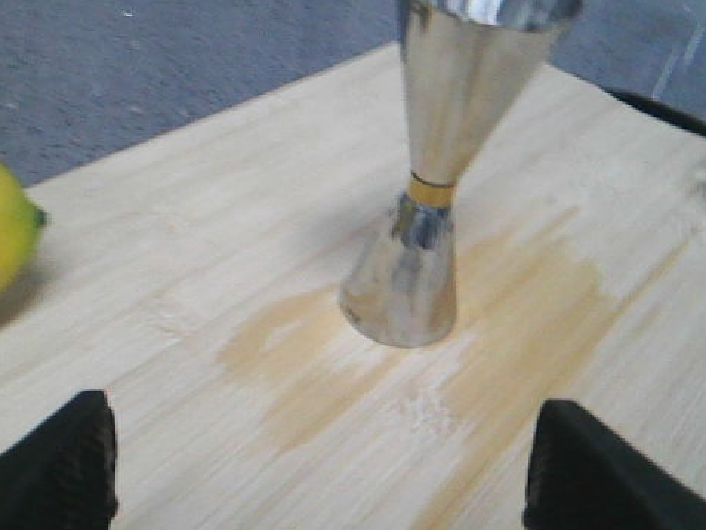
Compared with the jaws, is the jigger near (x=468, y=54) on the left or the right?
right
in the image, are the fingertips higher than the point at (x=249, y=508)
yes
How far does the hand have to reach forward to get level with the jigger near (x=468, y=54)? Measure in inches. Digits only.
3.0
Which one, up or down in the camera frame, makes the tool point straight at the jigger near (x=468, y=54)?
up
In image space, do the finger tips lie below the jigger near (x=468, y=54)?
yes
